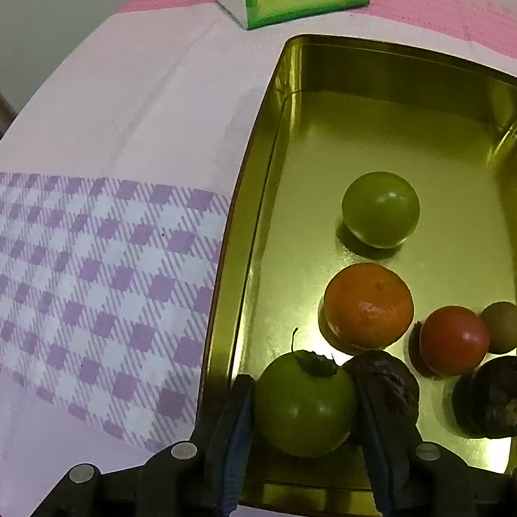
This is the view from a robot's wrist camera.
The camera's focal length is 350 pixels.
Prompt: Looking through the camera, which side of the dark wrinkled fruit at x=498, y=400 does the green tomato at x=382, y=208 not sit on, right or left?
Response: right

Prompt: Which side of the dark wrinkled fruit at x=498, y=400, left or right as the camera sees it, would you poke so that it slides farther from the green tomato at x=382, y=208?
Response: left

